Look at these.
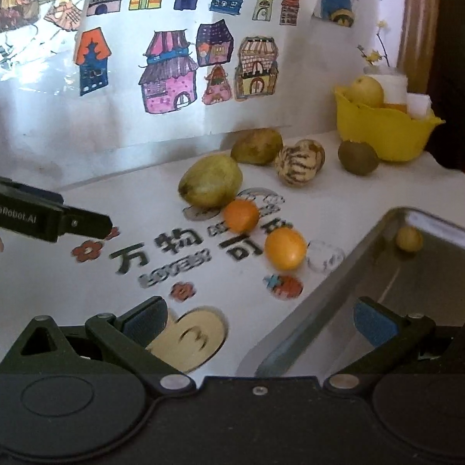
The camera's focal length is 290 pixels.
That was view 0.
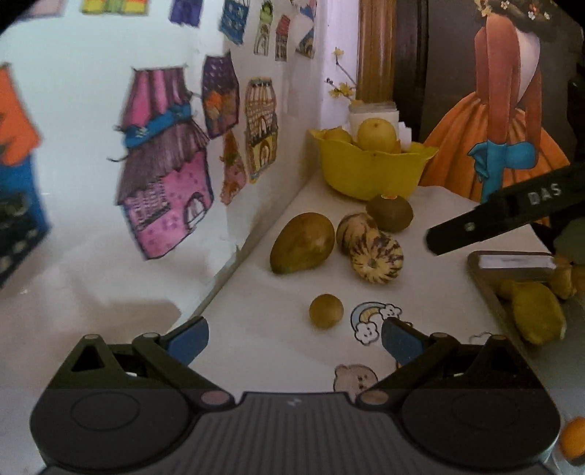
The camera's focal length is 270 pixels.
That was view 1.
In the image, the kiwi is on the right.
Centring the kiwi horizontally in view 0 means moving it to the left.
